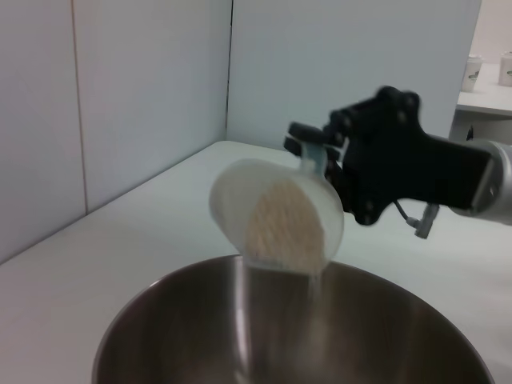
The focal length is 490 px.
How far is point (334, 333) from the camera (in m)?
0.374
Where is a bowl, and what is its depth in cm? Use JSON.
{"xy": [201, 337], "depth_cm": 36.2}
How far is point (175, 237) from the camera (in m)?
0.578
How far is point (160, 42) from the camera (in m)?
0.681
